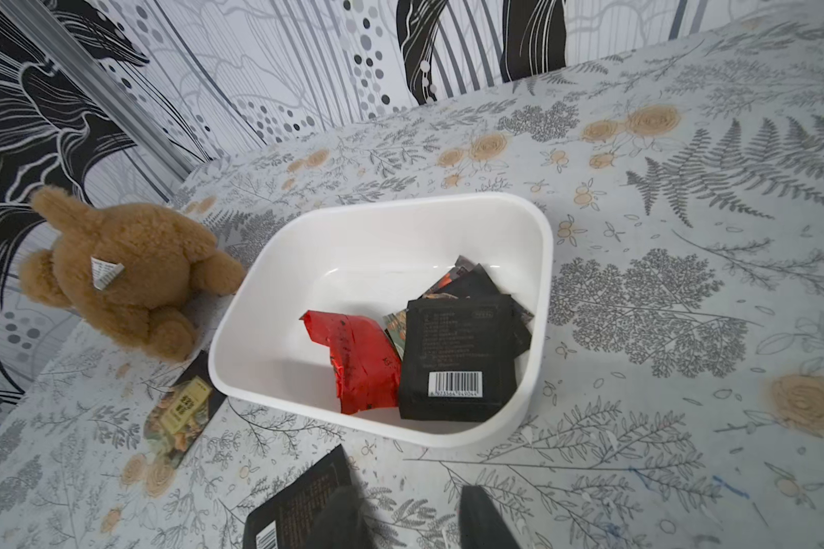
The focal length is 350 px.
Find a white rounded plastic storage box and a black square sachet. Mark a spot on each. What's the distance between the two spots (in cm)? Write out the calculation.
White rounded plastic storage box: pixel (352, 260), depth ≈ 33.8 cm
Black square sachet: pixel (459, 361), depth ≈ 23.6 cm
Gap across the image ≈ 11.8 cm
Depth gap = 33.8 - 23.6 = 10.2 cm
Straight-line distance = sqrt(gap across the image^2 + depth gap^2) = sqrt(11.8^2 + 10.2^2) = 15.6 cm
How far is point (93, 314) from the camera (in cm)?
31.8
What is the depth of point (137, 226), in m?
0.33
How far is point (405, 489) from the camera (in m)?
0.23
